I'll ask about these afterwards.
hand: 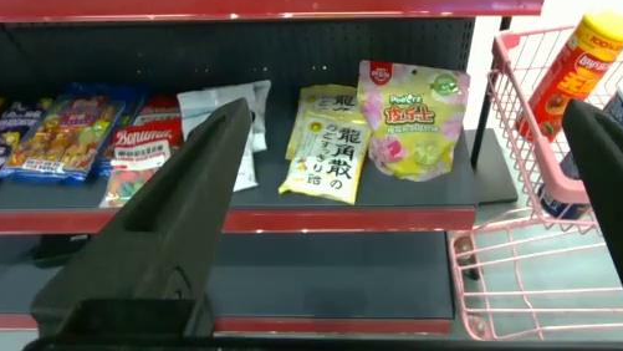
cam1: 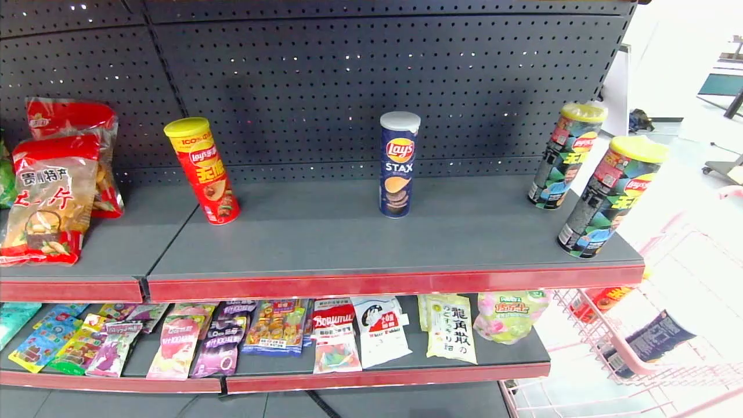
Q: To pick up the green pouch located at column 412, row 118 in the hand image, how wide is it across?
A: 6.0 inches
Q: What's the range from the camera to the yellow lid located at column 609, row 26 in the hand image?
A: 19.8 inches
